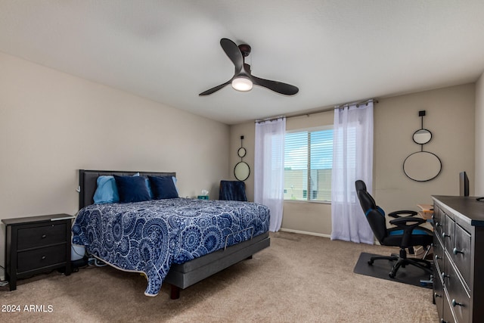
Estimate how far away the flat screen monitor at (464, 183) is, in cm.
240.0
